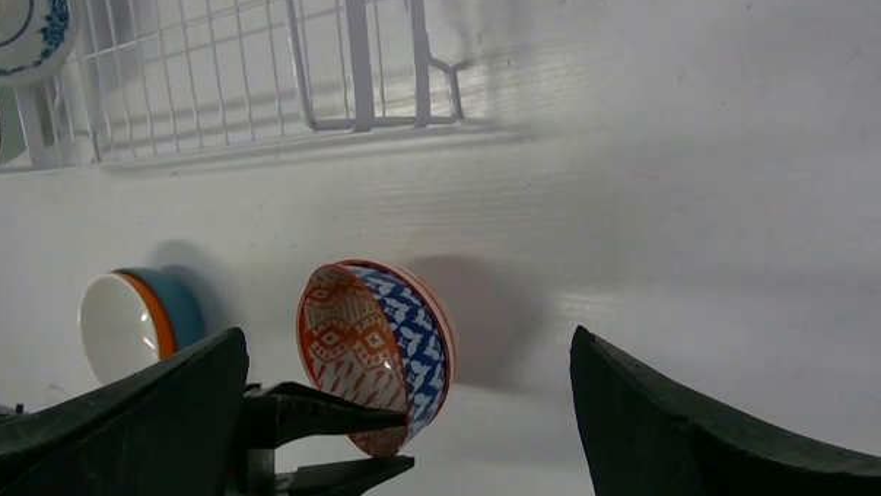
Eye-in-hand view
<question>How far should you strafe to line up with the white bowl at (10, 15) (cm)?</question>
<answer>left: 29.6 cm</answer>
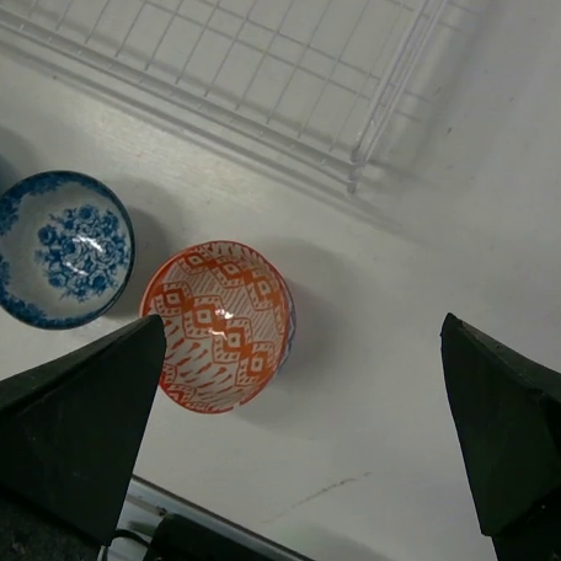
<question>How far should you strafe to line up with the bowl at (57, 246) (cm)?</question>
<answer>left: 21.3 cm</answer>
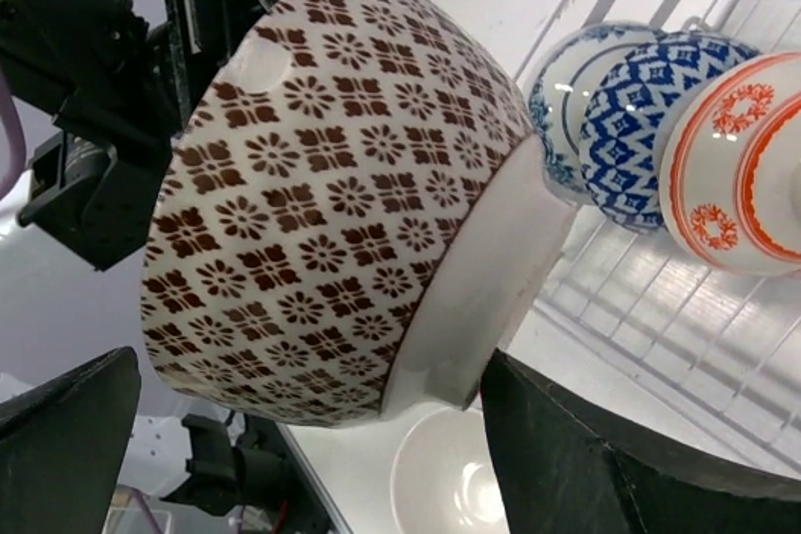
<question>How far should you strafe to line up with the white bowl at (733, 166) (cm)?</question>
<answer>right: 19.2 cm</answer>
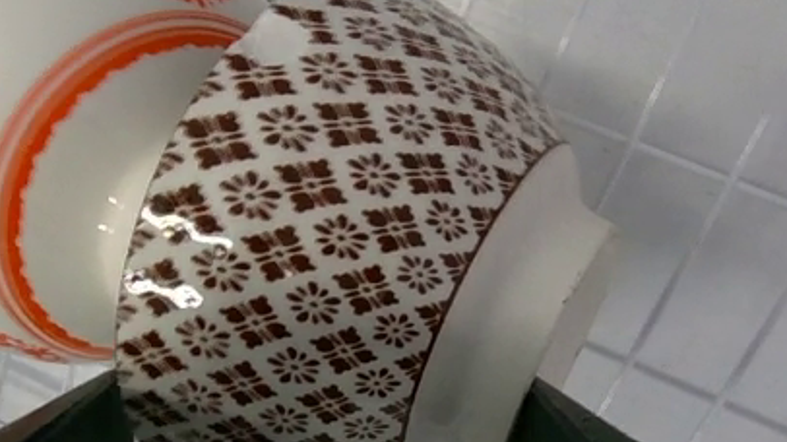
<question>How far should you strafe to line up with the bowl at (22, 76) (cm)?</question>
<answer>left: 5.4 cm</answer>
